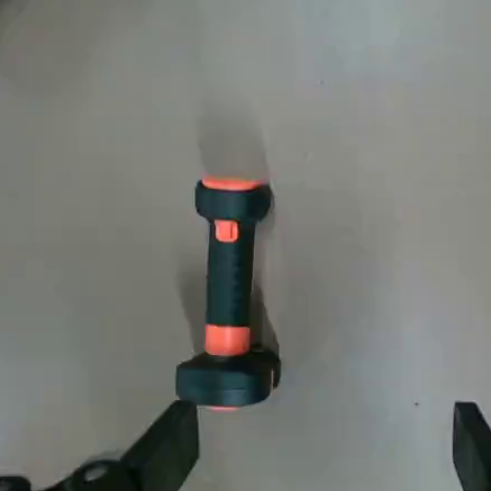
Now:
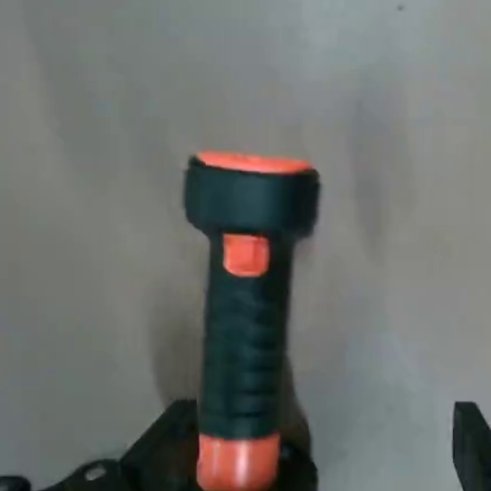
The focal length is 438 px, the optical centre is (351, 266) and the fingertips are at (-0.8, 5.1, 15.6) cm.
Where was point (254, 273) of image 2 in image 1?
[231, 240]
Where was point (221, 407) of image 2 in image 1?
[216, 309]
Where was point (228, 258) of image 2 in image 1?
[218, 233]
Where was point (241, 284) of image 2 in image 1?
[225, 246]
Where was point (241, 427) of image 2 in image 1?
[227, 321]
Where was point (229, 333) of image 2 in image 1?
[221, 271]
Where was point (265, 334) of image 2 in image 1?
[239, 271]
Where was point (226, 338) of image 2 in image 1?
[219, 274]
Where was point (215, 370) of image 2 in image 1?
[213, 290]
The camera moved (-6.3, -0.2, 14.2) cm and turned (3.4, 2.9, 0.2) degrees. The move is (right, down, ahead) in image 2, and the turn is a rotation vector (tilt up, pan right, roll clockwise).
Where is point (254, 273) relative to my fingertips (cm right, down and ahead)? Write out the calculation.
In image 1: (231, 240)
Lens distortion: small
Corrected for the turn = (231, 240) rotated by (-3.4, -2.9, -0.2) degrees = (207, 266)
Shift in x = 207 - 254 = -47 px
Pixels from centre = 207 - 351 = -144 px
Depth = (focal length * move right - pixels from centre * move ahead) / shift = (438 * (-6.3) - (-144) * 14.2) / (-47) = (-2759.4 - (-2044.8)) / (-47) = -714.6 / (-47) = 15.2 cm
Right of the camera = (x - centre x) * depth / focal length = (254 - 351) * 15.2 / 438 = -3.4 cm
Down from the camera = (y - centre y) * depth / focal length = (273 - 266) * 15.2 / 438 = 0.2 cm
Offset = (right, down, depth) - fingertips = (-3.4, 0.2, 15.2) - (-0.8, 5.1, 15.6) = (-2.6, -4.9, -0.4) cm
Between the fingers? no
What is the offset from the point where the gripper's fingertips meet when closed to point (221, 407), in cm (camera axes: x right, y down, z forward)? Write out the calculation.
In image 1: (216, 309)
Lens distortion: small
Corrected for the turn = (216, 309) rotated by (-3.4, -2.9, -0.2) degrees = (190, 337)
Shift in y = 337 - 407 = -70 px
Pixels from centre = 337 - 266 = 71 px
Depth = (focal length * move down - pixels from centre * move ahead) / shift = (438 * (-0.2) - 71 * 14.2) / (-70) = (-87.6 - 1008.2) / (-70) = -1095.8 / (-70) = 15.7 cm
Right of the camera = (x - centre x) * depth / focal length = (221 - 351) * 15.7 / 438 = -4.7 cm
Down from the camera = (y - centre y) * depth / focal length = (407 - 266) * 15.7 / 438 = 5.1 cm
Offset = (right, down, depth) - fingertips = (-4.7, 5.1, 15.7) - (-0.8, 5.1, 15.6) = (-3.9, 0.0, 0.1) cm
Between the fingers? maybe
